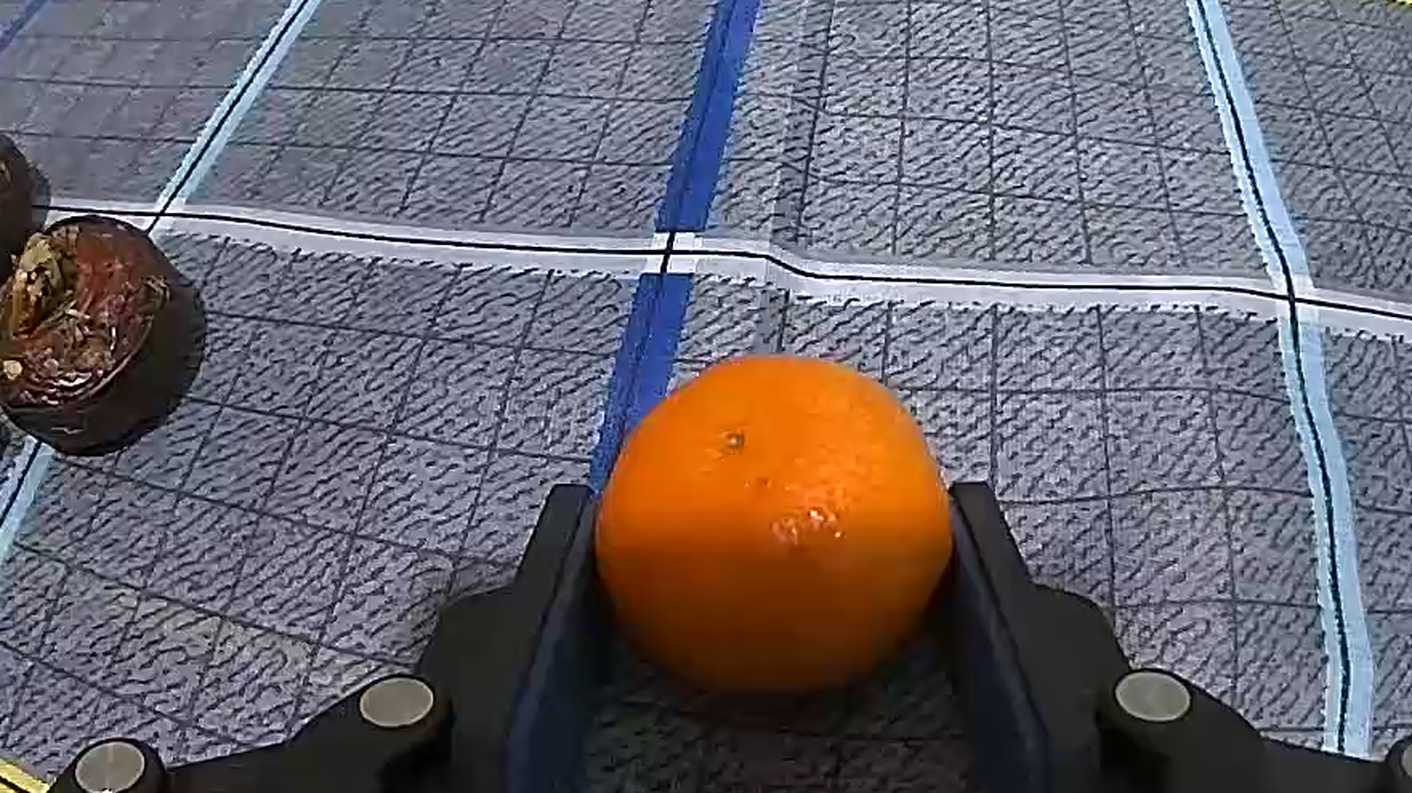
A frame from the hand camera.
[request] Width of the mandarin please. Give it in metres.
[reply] ~0.038 m.
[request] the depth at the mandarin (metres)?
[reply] ~0.095 m.
